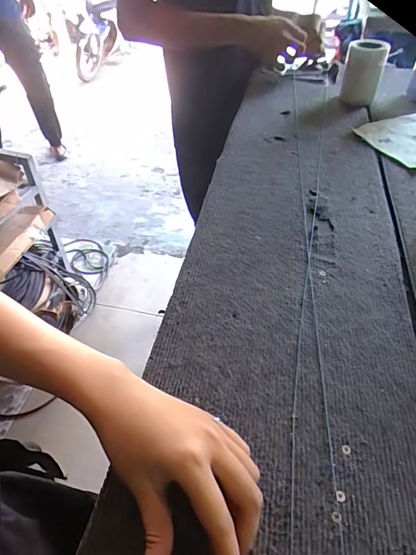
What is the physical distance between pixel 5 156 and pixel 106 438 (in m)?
1.20

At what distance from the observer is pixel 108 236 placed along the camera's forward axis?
203.0 centimetres

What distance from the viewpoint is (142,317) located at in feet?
5.49

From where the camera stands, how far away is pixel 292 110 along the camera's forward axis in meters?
0.75

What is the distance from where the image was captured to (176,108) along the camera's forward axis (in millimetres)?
1076

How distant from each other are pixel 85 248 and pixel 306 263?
68.55 inches

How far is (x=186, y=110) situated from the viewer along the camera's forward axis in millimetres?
1073

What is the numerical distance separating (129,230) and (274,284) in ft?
5.91

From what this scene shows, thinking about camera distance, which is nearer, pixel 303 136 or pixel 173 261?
pixel 303 136

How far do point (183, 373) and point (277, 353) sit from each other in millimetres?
91

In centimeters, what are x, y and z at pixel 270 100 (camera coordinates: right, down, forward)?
(12.9, -36.5, 76.1)

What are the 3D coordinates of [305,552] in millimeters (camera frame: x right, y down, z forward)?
(65, 182, 245)

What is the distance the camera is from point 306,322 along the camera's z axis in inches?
14.71

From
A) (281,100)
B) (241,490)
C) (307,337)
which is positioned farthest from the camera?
(281,100)

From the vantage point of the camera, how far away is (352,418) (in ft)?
1.00

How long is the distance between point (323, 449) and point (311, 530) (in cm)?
5.7

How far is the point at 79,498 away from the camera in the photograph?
1.294ft

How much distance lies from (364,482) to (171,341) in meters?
0.20

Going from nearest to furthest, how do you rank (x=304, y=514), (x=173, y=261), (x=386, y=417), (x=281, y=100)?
1. (x=304, y=514)
2. (x=386, y=417)
3. (x=281, y=100)
4. (x=173, y=261)

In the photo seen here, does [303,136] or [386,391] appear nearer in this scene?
[386,391]

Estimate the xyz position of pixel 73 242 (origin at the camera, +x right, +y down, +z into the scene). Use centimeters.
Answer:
(-72.9, -18.7, 199.4)

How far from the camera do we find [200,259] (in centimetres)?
44.4

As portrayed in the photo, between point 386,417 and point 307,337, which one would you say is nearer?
point 386,417
